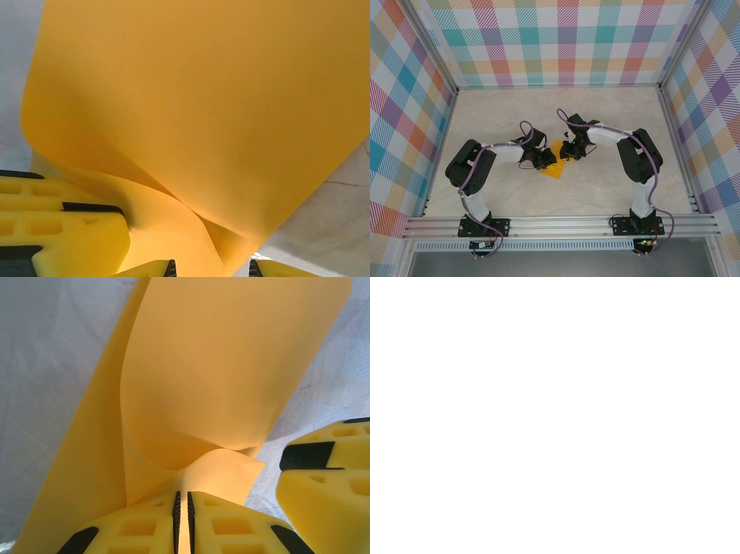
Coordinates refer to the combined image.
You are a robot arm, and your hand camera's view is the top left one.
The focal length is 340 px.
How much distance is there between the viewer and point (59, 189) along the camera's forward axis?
12.9cm

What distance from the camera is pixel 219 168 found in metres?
0.097

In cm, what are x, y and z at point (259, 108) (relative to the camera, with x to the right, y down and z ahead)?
(1.8, -0.7, 8.2)

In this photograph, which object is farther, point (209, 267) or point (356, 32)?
point (209, 267)

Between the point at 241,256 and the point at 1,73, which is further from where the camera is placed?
the point at 1,73

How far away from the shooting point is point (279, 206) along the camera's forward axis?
9.1 centimetres

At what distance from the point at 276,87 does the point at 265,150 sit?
17 mm

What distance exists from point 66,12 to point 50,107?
0.037 metres

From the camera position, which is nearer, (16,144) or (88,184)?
(88,184)

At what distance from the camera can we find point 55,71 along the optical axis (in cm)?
11.7

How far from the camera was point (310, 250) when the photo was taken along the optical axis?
0.092m

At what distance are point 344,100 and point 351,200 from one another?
0.026m

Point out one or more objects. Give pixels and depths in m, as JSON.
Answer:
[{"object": "sheet", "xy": [237, 73], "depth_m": 0.082}]

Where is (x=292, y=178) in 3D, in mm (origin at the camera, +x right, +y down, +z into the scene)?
(28, 11, 85)

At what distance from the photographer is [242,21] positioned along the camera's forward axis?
0.249ft

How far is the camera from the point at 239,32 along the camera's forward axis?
7.7cm

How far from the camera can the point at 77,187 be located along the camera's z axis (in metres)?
0.134

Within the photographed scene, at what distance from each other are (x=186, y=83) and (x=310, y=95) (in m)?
0.033
